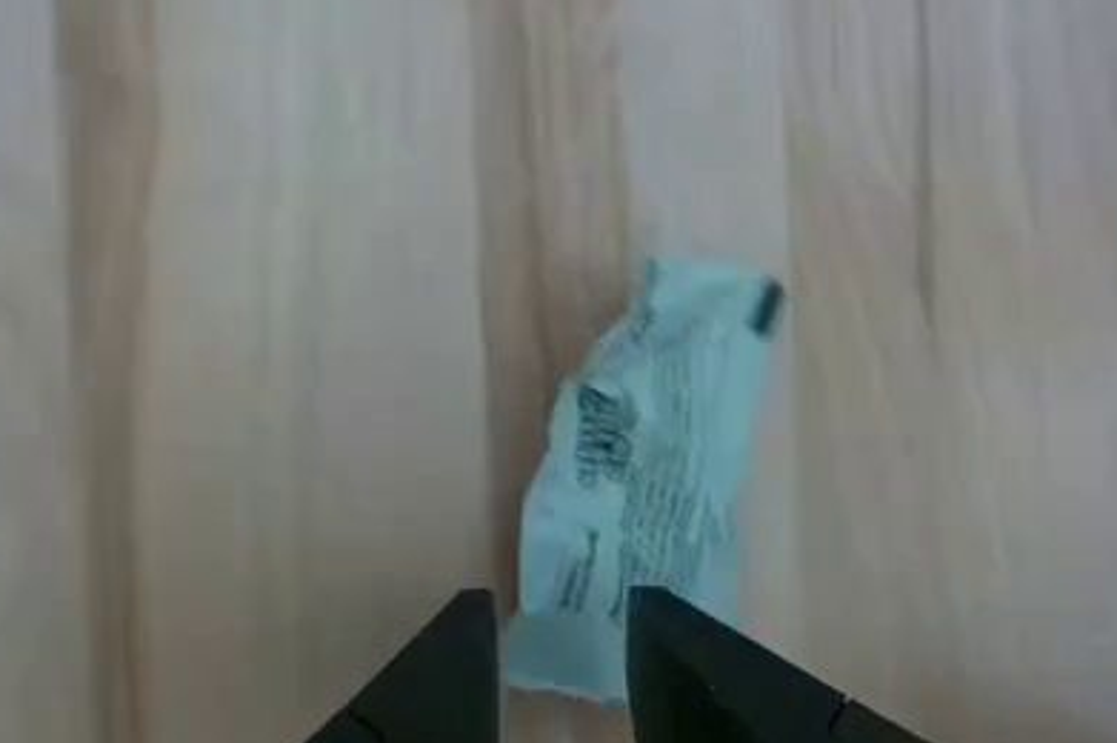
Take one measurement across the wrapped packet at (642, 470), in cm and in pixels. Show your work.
True size ~ 5.6 cm
Edges: (606, 704), (674, 263)
Apparent size = sqrt((674 - 606)**2 + (704 - 263)**2) = 446 px
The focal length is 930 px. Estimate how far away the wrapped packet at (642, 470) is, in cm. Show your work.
Distance = focal length * true size / apparent size = 930 * 5.6 / 446 = 11.7 cm
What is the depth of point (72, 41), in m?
0.099
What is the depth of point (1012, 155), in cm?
14.3
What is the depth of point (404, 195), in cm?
11.1
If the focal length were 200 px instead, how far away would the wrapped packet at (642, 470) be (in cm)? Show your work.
Distance = focal length * true size / apparent size = 200 * 5.6 / 446 = 2.5 cm
